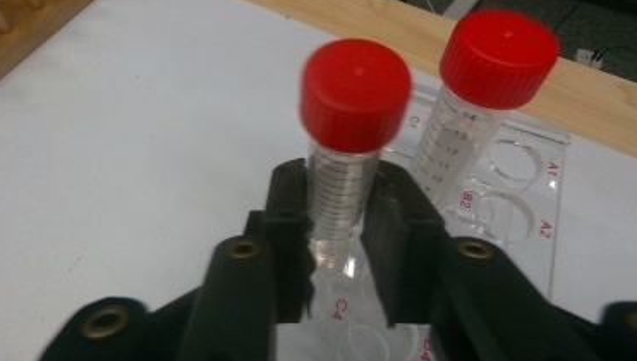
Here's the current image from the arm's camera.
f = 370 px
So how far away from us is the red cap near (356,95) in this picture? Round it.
5 cm
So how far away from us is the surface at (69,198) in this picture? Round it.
19 cm
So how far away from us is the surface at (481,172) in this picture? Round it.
21 cm
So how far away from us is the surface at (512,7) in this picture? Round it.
135 cm
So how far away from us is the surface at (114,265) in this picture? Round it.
18 cm
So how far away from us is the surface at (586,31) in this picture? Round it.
128 cm
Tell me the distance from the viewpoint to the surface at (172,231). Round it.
19 cm
